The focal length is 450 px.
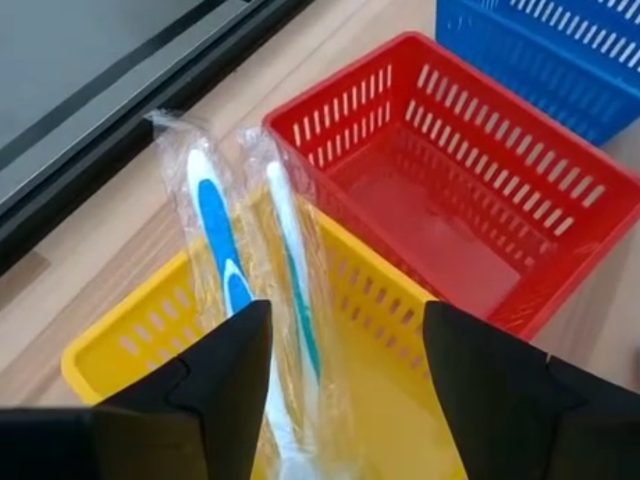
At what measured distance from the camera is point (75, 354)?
0.160m

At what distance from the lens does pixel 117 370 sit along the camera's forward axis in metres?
0.177

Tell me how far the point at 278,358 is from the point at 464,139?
175 millimetres

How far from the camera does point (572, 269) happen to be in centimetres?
18.9

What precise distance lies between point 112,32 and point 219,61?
1684mm

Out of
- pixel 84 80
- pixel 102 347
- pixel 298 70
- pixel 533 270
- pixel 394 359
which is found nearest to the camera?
pixel 102 347

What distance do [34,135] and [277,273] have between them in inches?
60.91

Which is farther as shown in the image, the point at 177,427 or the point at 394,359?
the point at 394,359

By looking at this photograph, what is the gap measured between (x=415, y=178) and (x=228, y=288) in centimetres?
14.8

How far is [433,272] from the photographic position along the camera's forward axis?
0.244 metres

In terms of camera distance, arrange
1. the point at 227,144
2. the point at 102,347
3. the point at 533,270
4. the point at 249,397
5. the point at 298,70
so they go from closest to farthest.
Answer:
1. the point at 249,397
2. the point at 102,347
3. the point at 533,270
4. the point at 227,144
5. the point at 298,70

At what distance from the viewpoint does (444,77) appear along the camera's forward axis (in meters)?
0.255

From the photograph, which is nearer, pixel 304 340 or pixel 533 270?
pixel 304 340

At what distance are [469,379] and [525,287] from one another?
164 millimetres

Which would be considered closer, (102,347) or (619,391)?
(619,391)

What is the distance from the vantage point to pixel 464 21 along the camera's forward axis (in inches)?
11.27

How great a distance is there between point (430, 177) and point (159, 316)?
0.175 meters

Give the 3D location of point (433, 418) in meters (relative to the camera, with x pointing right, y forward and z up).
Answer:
(0.052, 0.205, -0.081)

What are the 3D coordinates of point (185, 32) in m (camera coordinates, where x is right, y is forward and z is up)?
(-0.511, 1.701, 0.787)

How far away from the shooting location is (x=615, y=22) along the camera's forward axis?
31.7 cm

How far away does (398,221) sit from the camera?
258mm

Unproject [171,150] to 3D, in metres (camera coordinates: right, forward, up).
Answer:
(-0.062, 0.187, 0.037)

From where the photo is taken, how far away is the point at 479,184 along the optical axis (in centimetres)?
27.1
